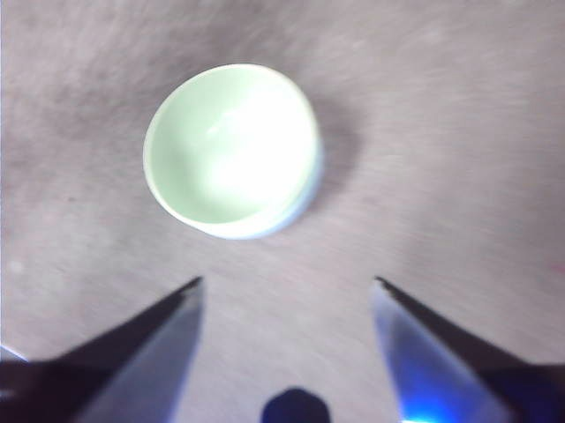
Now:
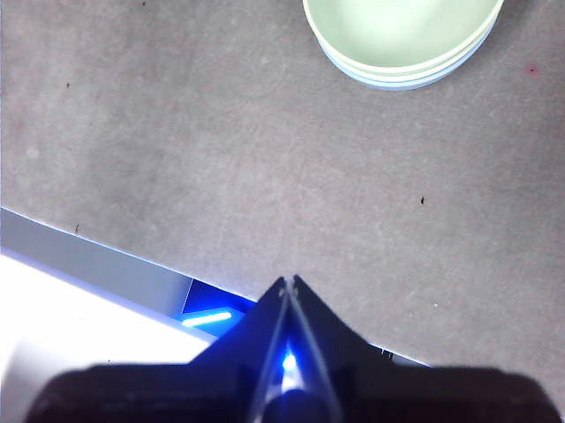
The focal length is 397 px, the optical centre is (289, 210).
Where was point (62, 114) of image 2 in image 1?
[59, 229]
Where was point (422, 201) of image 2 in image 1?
hidden
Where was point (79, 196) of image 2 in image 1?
[58, 325]
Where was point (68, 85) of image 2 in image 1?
[72, 199]
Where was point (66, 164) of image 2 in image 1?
[52, 285]
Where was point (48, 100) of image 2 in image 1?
[46, 211]
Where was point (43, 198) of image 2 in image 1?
[16, 320]
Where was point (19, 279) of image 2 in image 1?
out of view
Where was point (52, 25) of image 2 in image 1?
[67, 136]
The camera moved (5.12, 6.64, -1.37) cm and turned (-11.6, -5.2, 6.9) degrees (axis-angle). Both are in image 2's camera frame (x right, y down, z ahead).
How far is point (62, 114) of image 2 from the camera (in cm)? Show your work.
Match in image 1: (59, 229)
Lens distortion: small
With the camera's turn undone = (59, 229) rotated by (11.6, 5.2, -6.9) degrees = (103, 174)
Disparity in y = 174 - 114 = 60 px
Pixels from centre = 174 - 210 = -36 px
Depth = (focal length * move down - pixels from centre * move ahead) / disparity = (397 * 6.64 - (-36) * (-1.37)) / 60 = (2636.08 - 49.32) / 60 = 2586.76 / 60 = 43.1 cm
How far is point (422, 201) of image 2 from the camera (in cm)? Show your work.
Match in image 1: hidden, so can't triangulate
Depth by eye: about 33.8 cm
